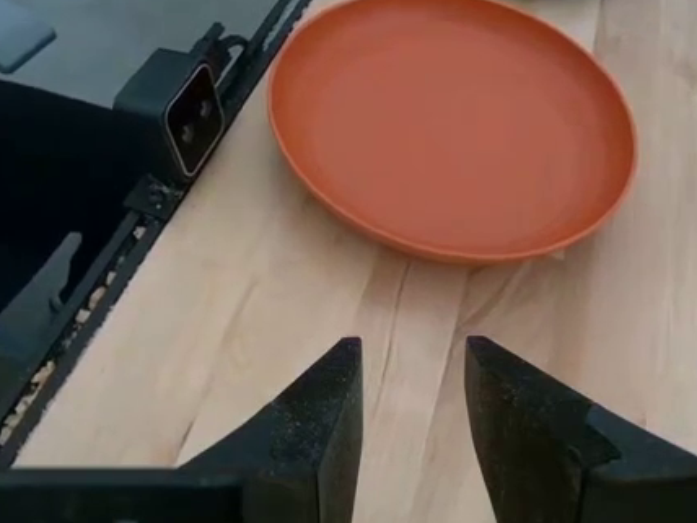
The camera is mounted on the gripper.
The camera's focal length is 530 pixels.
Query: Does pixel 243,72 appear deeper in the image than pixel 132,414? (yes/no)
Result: Yes
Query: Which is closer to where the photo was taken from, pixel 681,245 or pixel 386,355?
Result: Pixel 386,355
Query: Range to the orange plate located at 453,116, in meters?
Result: About 0.299 meters
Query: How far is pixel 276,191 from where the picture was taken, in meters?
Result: About 0.273 meters
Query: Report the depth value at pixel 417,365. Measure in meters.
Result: About 0.229 meters
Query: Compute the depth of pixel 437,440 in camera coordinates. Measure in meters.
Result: About 0.213 meters
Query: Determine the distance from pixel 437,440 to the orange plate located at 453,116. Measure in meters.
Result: About 0.179 meters
